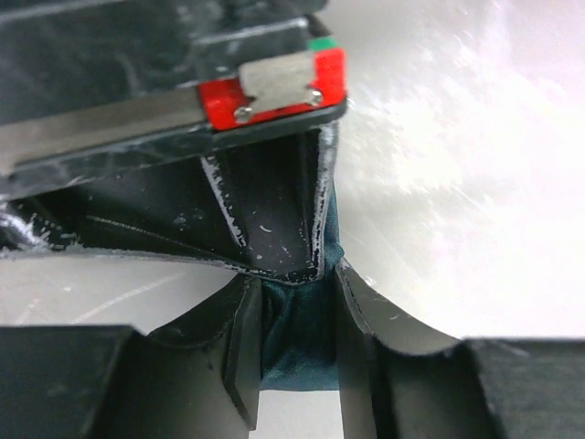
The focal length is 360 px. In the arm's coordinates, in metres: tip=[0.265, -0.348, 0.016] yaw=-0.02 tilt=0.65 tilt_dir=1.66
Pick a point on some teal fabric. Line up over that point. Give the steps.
Teal fabric: at (297, 343)
Spot straight below the gripper: (299, 266)
Error right in the image ≈ 0.002 m
Error up in the image ≈ -0.017 m
Image right, in the arm's axes = (cos(yaw), sin(yaw)) = (cos(-0.02), sin(-0.02)) = (1.000, -0.020)
Image up, in the arm's axes = (-sin(yaw), cos(yaw)) = (0.020, 1.000)
Move = error right × image right + error up × image up = 0.002 × (1.000, -0.020) + (-0.017) × (0.020, 1.000) = (0.002, -0.017) m
New position = tip + move = (0.265, -0.348) + (0.002, -0.017) = (0.267, -0.365) m
Distance to move = √(0.002² + (-0.017)²) = 0.017 m
Lined up before the move (within 0.02 m)? 0.017 < 0.02, so yes
